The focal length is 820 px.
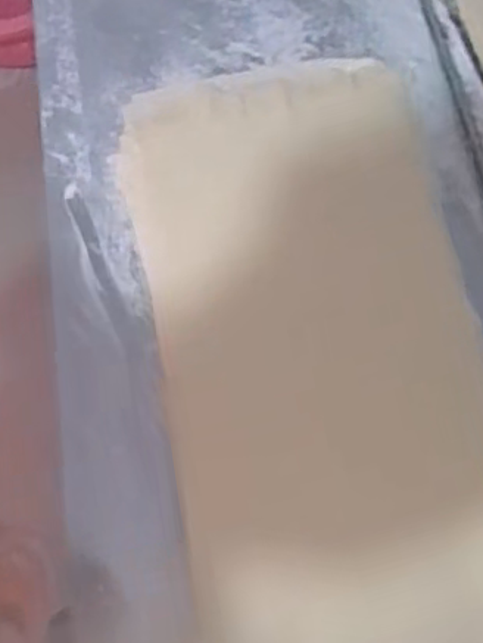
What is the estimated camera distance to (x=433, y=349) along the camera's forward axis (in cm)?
62.1

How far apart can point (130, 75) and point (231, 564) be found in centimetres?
40.1

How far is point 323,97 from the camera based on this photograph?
66.3 centimetres

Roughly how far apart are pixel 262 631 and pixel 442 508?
0.144m

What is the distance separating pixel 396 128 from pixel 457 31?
0.348 ft

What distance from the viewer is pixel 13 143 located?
5.741 ft

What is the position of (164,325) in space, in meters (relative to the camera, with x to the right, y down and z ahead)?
(-0.061, 0.003, 0.653)

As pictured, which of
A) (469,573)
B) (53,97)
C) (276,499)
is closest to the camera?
(469,573)

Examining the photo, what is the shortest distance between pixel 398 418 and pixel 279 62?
31.5 cm

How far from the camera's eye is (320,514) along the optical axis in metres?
0.599

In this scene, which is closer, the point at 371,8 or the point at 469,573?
the point at 469,573

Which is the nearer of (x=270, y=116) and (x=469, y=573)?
(x=469, y=573)

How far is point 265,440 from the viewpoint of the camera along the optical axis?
633 mm

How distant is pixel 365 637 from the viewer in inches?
21.19

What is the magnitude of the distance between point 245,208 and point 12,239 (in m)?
1.099

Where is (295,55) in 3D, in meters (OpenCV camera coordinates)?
(0.047, -0.234, 0.701)

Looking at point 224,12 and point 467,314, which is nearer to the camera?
point 467,314

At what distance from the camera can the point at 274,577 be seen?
0.582m

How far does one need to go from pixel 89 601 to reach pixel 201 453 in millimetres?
148

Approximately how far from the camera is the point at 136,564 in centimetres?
66.4

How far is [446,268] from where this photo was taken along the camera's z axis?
0.627 metres

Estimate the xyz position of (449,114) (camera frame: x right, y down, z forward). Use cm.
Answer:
(16.9, -16.8, 64.9)

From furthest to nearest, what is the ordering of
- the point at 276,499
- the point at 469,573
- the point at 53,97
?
the point at 53,97
the point at 276,499
the point at 469,573
